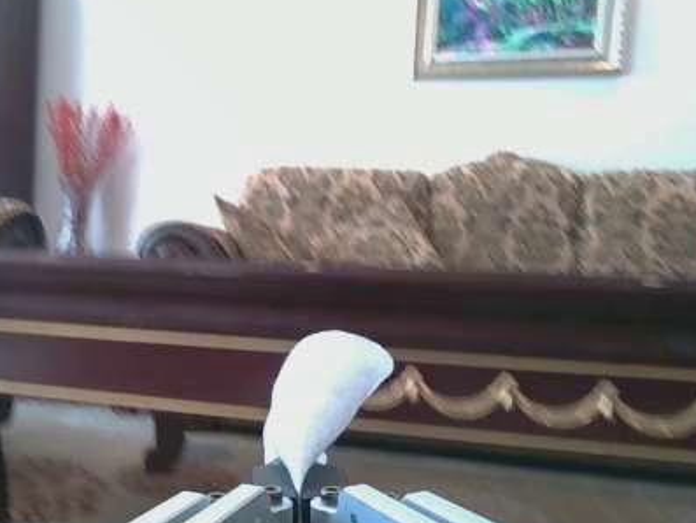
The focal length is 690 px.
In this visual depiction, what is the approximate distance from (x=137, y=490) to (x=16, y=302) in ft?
2.320

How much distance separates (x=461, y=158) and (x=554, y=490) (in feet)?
5.040

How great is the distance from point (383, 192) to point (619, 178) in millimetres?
822

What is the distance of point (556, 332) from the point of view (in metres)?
0.822

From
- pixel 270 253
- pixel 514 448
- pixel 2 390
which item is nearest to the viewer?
pixel 514 448

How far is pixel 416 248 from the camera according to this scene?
247.5 cm

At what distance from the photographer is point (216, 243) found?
215.0 centimetres

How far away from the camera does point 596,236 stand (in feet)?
8.307

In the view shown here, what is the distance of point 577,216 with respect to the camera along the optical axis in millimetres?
2577

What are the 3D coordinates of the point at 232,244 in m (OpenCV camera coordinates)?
(-0.372, -0.053, 2.197)

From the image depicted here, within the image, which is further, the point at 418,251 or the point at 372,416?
the point at 418,251

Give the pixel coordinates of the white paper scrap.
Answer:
(323, 394)

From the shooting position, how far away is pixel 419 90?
2.970m

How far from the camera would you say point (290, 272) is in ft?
2.722

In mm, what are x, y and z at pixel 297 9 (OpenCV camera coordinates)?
(-226, -1085, 3063)

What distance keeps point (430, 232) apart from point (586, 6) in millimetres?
1098

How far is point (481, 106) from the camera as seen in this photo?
293.1 centimetres

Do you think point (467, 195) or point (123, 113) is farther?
point (123, 113)
